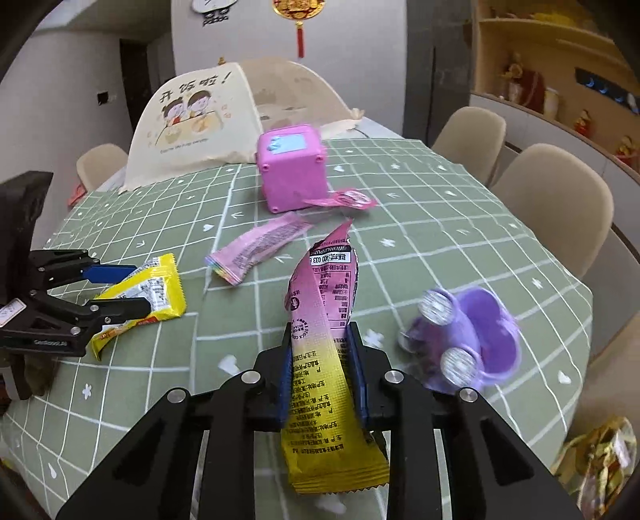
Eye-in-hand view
Next, the distance between the surface at (x=437, y=296) and the surface at (x=420, y=337). In cm, please. A rough figure will do.
=> Between the surface at (x=437, y=296) and the surface at (x=420, y=337), the distance is 3 cm.
Could you tell me how far apart the surface at (x=419, y=203) and the surface at (x=296, y=150) really are? In cm, please. A rough figure will do.
=> The straight-line distance between the surface at (x=419, y=203) and the surface at (x=296, y=150) is 17 cm.
In the actual world, the surface at (x=173, y=94) is how far from the surface at (x=162, y=277)? In cm, please. A rough figure will do.
=> Measured point to point, the surface at (x=173, y=94) and the surface at (x=162, y=277) are 48 cm apart.
The surface at (x=437, y=296) nearer to the lens than the surface at (x=162, y=277)? Reply YES or NO.
=> YES
From the camera, how far is the surface at (x=296, y=150)? In cm, please. A rough figure will do.
=> The camera sees the surface at (x=296, y=150) at a depth of 23 cm.
